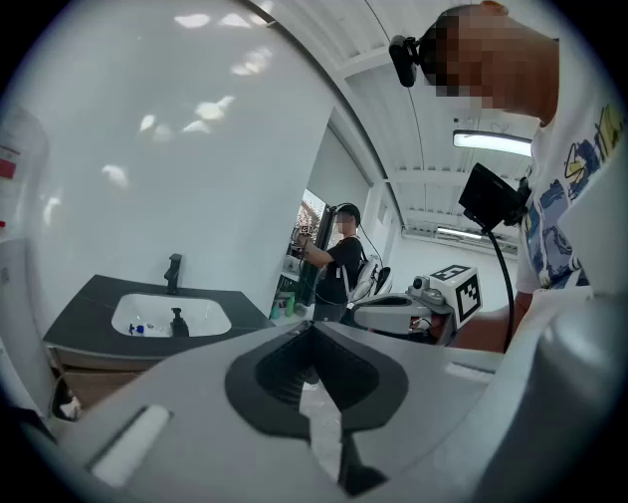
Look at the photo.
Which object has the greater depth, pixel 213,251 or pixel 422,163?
pixel 422,163
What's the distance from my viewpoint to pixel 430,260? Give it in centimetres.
361
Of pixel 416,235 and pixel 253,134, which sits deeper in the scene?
pixel 416,235
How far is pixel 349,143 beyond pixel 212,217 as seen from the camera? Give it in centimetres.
108
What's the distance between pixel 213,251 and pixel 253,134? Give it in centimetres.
72
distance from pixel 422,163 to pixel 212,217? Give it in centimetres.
302
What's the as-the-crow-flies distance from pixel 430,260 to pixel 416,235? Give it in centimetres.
85
